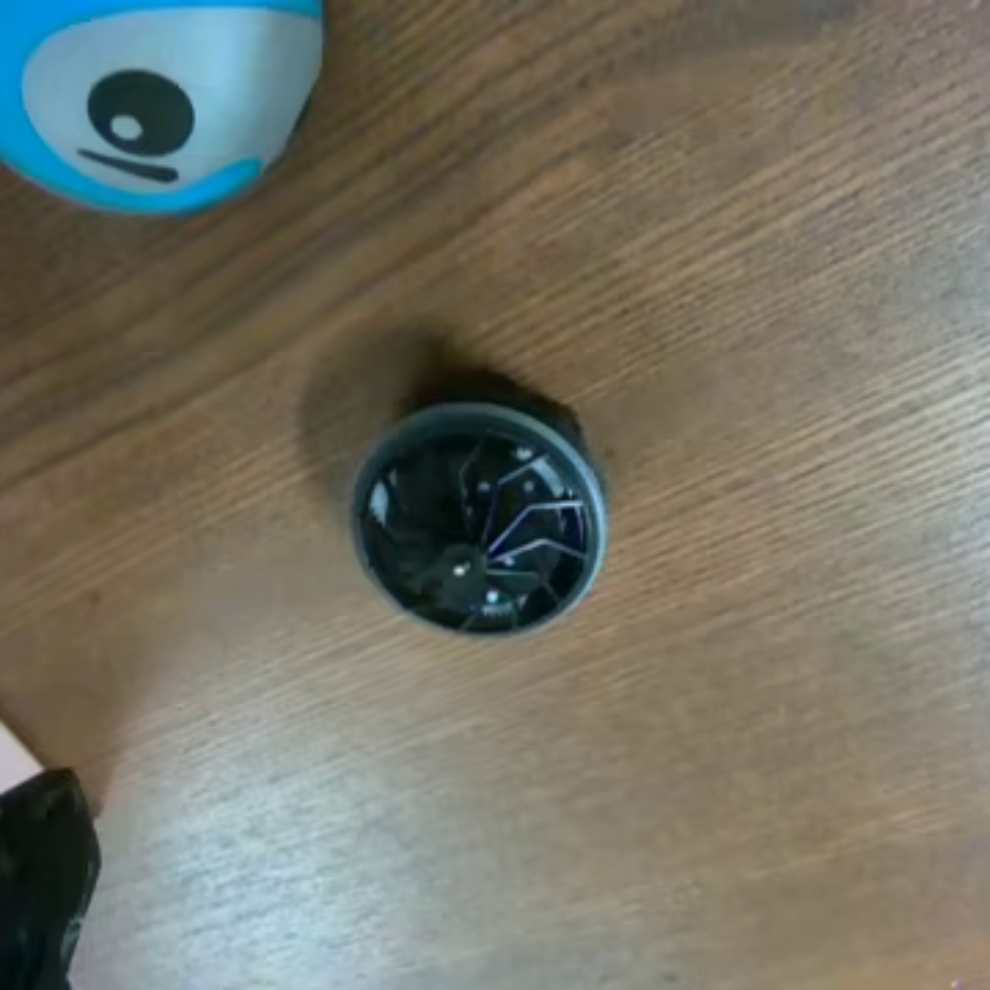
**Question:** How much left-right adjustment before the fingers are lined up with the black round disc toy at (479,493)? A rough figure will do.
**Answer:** Left 9 millimeters

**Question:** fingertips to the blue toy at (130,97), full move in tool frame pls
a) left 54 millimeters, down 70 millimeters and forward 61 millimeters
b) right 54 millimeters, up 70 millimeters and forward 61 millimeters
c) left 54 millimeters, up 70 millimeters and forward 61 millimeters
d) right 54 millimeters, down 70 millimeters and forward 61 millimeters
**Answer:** c)

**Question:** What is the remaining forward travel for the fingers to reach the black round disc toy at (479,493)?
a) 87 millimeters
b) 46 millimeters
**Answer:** a)

